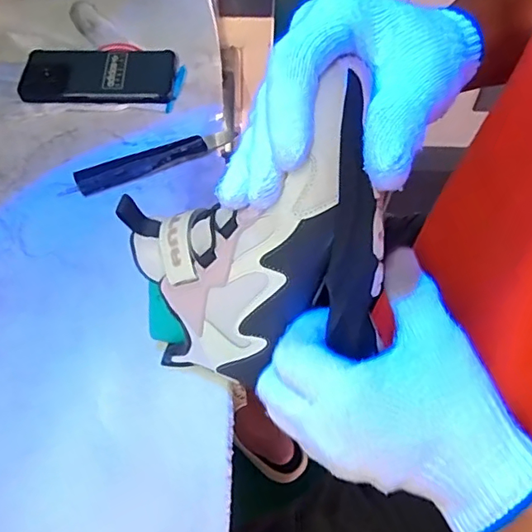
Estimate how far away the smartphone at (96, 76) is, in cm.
57.5
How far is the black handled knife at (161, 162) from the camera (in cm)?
50.8
